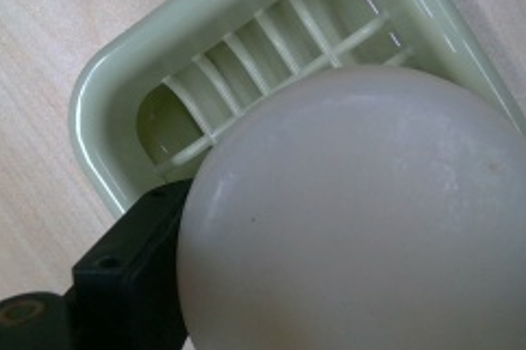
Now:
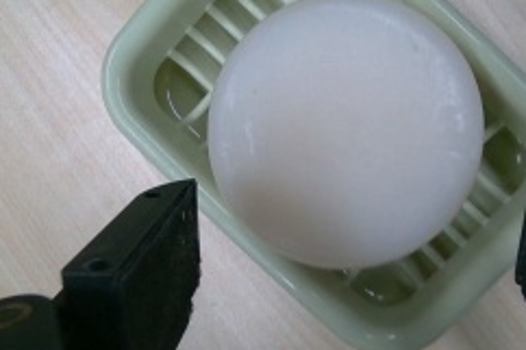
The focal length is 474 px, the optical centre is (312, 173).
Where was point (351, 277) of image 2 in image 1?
out of view
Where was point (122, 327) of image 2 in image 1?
on the gripper
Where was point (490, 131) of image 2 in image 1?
out of view
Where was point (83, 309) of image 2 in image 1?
on the gripper
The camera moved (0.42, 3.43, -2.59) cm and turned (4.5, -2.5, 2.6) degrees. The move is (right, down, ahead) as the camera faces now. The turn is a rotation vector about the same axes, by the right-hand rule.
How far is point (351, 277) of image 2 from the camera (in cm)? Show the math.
In image 1: out of view, so can't triangulate
Estimated depth ≈ 14.3 cm
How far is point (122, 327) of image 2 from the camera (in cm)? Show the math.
In image 1: it moves with the camera, so can't triangulate
Estimated depth ≈ 6.2 cm
